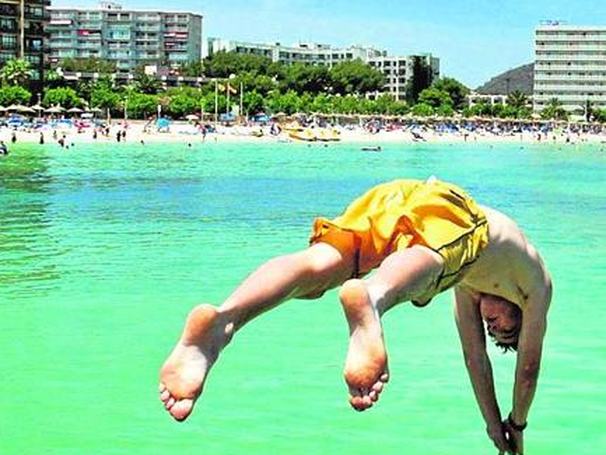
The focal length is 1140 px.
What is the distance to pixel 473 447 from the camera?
379 inches

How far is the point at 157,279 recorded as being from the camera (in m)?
18.4

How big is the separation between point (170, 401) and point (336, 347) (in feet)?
30.3

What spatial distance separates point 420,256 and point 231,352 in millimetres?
8682

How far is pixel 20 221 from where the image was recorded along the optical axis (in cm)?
2839

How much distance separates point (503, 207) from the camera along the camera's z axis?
1544 inches

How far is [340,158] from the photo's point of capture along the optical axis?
259 ft

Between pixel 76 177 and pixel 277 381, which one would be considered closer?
pixel 277 381

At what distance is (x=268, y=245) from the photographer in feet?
78.0

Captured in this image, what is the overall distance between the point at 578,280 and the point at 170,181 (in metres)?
30.5

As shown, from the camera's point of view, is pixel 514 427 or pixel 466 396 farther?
pixel 466 396

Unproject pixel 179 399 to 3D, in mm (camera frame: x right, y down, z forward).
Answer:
(-415, 579, 3824)

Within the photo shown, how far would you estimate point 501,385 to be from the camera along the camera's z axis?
37.8 ft

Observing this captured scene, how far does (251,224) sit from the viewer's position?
94.8ft

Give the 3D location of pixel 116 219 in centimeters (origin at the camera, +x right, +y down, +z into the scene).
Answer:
(-491, -22, 2988)

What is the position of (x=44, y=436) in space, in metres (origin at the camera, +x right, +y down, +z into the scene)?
(-2.18, 1.75, 9.54)

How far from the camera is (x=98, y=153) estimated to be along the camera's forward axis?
248 feet

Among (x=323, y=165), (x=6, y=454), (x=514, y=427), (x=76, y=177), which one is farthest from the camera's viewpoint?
(x=323, y=165)

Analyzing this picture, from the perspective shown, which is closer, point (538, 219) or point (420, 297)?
point (420, 297)

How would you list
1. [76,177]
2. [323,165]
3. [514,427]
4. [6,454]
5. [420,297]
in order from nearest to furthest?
[420,297] < [514,427] < [6,454] < [76,177] < [323,165]

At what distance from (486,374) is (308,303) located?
10840 millimetres

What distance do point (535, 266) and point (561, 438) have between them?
5.44 metres

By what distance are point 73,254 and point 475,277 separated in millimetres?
17652
